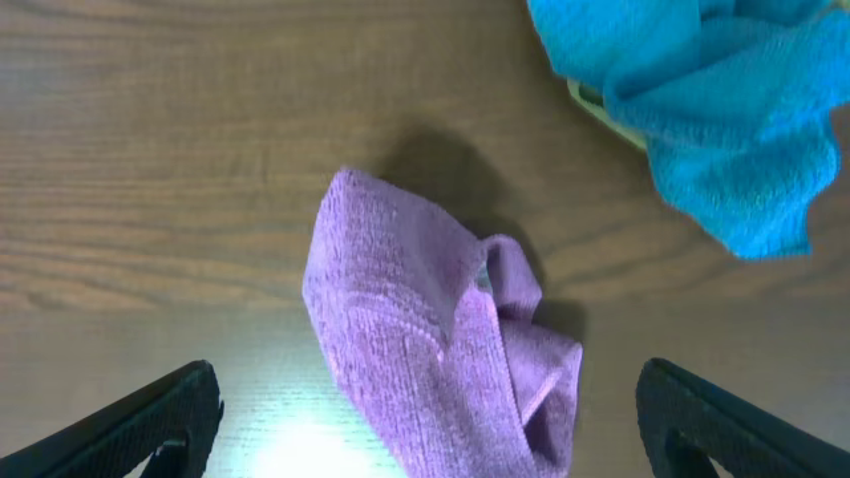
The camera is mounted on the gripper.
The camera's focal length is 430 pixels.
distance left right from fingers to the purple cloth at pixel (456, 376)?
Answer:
right by 1.8 centimeters
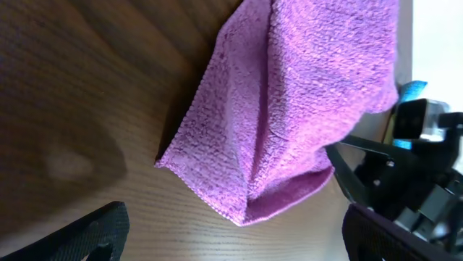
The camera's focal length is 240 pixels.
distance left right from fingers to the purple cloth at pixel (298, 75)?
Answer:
right by 4.3 centimeters
